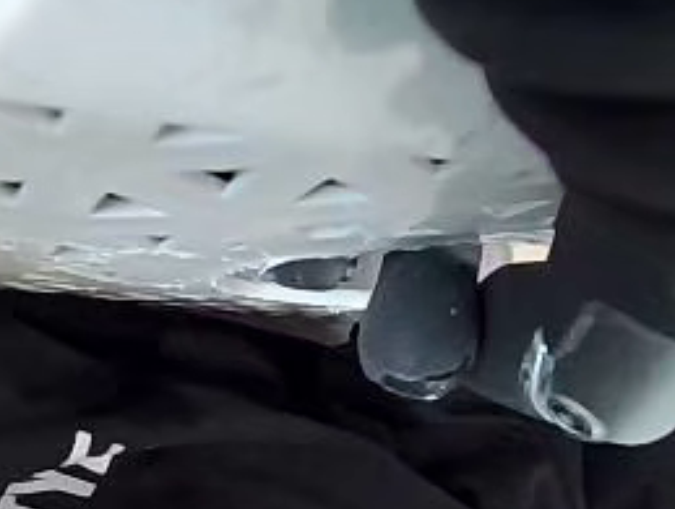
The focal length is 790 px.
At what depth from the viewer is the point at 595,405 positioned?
0.328 feet

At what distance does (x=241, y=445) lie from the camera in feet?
0.67

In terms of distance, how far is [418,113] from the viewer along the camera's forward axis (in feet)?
0.23

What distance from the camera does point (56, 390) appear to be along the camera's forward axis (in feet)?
0.66

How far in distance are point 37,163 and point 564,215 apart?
57 mm

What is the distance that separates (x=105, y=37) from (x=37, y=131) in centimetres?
2.1

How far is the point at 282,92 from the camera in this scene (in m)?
0.07

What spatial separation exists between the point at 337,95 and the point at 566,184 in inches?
0.86

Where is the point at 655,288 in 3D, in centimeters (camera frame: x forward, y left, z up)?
(7.9, -3.2, -0.4)

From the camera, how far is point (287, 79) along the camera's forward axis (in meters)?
0.06

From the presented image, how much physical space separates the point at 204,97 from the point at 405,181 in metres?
0.03

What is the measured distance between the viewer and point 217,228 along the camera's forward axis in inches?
4.53

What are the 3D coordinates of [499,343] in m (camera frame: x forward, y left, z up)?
(0.118, -0.024, -0.014)

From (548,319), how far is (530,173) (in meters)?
0.02

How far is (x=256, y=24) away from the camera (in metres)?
0.06

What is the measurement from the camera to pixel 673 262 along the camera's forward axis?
0.07 meters

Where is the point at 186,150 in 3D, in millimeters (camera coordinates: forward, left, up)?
(78, 15, 10)

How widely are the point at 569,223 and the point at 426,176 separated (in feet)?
0.05
